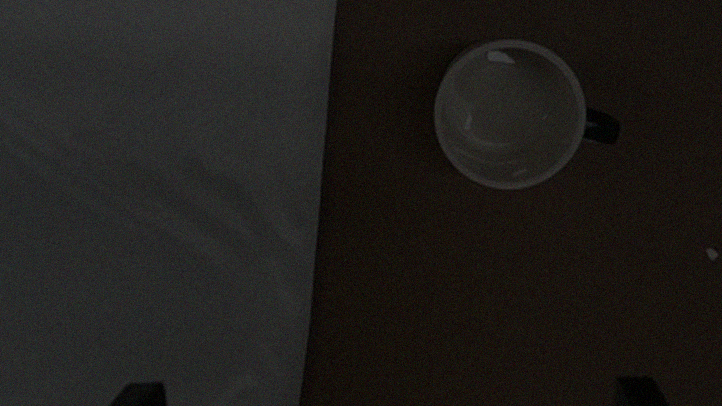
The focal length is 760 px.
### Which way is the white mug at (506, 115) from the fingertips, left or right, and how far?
0.061 m to the right.

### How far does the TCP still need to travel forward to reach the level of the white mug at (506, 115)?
0.399 m.

